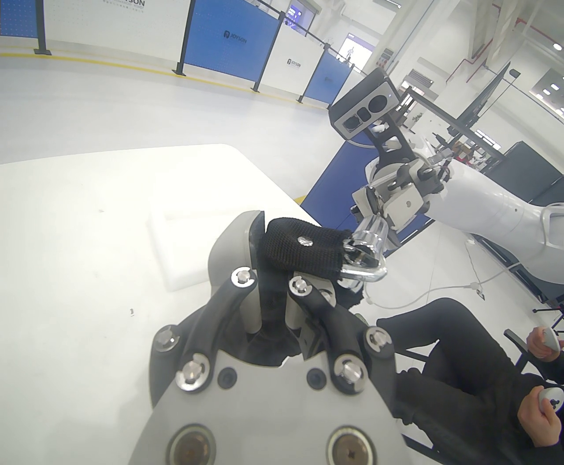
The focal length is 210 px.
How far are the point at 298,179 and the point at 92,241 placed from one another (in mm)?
2147

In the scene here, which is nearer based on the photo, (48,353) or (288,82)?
(48,353)

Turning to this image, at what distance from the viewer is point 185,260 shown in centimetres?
38.4

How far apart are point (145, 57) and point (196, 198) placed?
327.9cm

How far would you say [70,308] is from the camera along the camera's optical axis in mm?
267

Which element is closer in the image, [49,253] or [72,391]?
[72,391]

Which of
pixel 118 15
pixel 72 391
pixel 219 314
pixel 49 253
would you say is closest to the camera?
pixel 219 314

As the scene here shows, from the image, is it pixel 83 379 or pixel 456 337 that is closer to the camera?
pixel 83 379

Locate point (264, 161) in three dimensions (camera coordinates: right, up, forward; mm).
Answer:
(-103, 768, 2281)

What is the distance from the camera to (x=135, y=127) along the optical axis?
5.517ft

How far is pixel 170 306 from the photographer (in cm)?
32.3

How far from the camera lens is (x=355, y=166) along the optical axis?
121.2 cm

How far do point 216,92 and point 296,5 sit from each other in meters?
2.51

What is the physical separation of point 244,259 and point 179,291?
28.6cm

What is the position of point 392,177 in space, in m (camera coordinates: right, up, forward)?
(0.126, 0.059, 0.221)

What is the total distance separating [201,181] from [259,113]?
3124 millimetres

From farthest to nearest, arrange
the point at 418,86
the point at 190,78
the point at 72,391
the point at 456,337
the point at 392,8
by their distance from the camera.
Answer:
the point at 418,86 > the point at 392,8 > the point at 190,78 > the point at 456,337 > the point at 72,391

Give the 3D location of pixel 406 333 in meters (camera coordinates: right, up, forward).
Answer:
(0.583, -0.446, 0.902)

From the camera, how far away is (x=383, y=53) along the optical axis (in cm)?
424.4

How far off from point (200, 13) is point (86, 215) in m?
3.44

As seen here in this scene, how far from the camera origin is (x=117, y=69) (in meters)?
2.20

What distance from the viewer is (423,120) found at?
4541 mm

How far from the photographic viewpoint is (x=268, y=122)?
3114 mm
